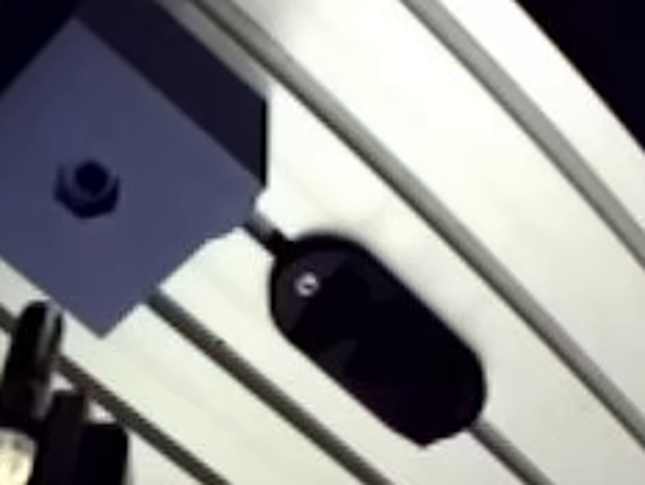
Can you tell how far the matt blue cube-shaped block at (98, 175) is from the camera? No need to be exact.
12 in
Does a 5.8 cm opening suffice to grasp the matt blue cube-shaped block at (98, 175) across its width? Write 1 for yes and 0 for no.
0
